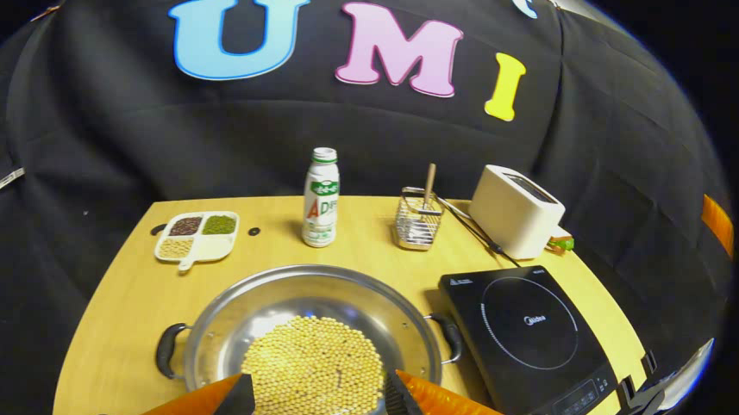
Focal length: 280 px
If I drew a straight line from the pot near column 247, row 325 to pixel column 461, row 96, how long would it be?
about 848 millimeters
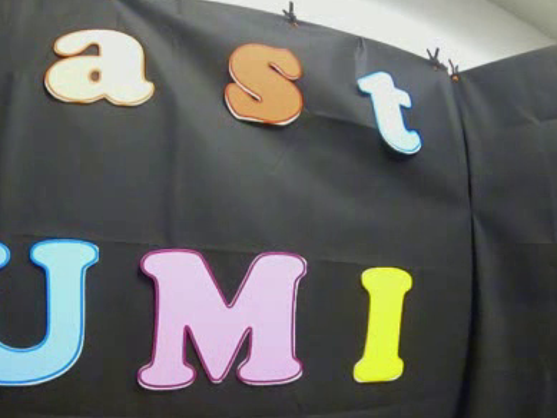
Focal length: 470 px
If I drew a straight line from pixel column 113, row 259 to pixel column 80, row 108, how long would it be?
about 387 millimeters
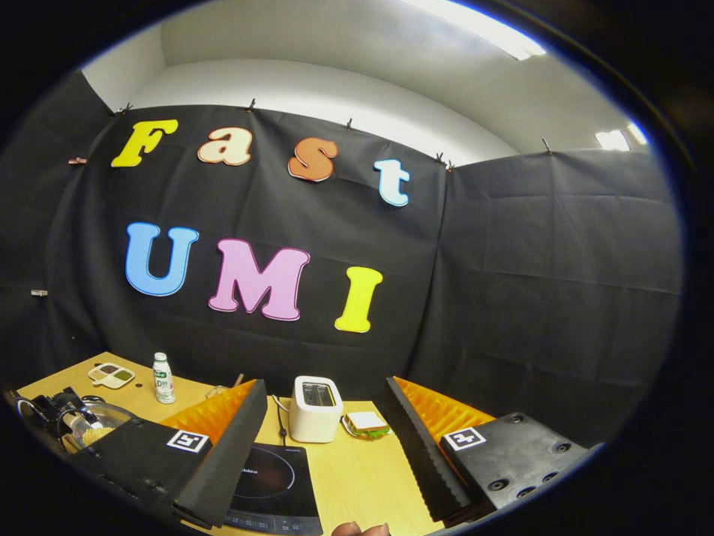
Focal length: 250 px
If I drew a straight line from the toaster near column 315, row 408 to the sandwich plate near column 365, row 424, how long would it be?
about 206 millimeters
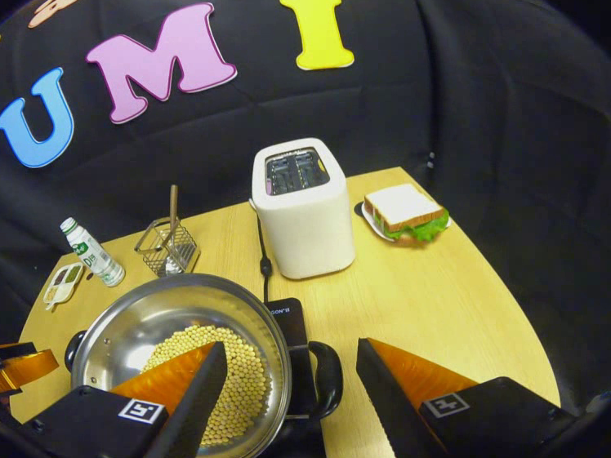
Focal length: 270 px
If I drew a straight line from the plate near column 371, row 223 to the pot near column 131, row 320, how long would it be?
about 422 millimeters
